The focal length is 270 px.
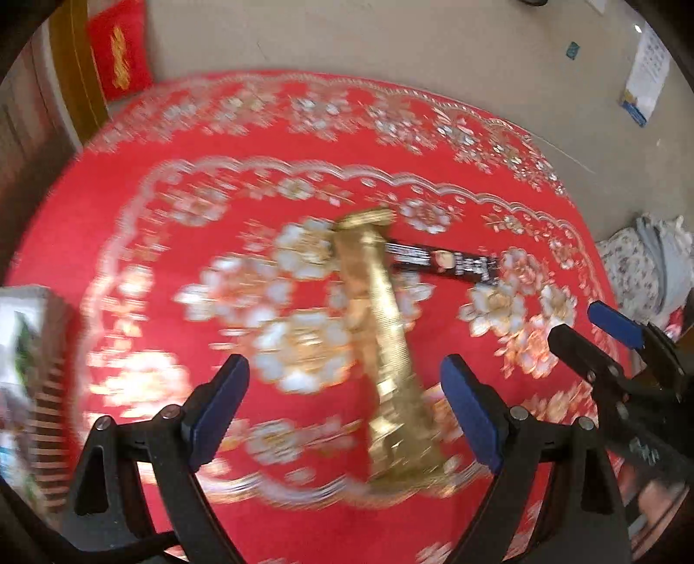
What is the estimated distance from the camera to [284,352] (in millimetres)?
157

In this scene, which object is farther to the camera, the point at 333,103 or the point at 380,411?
the point at 333,103

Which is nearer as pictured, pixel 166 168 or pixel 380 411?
pixel 380 411

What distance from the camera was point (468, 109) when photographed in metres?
0.390

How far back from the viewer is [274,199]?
20.8cm

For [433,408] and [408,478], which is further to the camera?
[433,408]

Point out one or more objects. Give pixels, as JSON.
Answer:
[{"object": "long gold foil packet", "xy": [383, 329]}]

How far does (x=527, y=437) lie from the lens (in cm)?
5.5

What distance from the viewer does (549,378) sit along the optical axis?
0.174 m

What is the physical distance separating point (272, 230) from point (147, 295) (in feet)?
0.355

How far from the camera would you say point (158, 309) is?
0.152 meters

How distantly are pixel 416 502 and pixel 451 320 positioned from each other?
0.131 m

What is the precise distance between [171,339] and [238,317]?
50mm

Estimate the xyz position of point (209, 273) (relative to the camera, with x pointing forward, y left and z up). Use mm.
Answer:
(171, 94, 9)

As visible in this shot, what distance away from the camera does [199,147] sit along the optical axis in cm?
23.0

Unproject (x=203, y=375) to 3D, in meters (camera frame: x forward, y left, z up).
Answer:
(0.141, 0.086, -0.054)

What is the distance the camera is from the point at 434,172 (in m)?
0.261

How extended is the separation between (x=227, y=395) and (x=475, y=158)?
370 millimetres
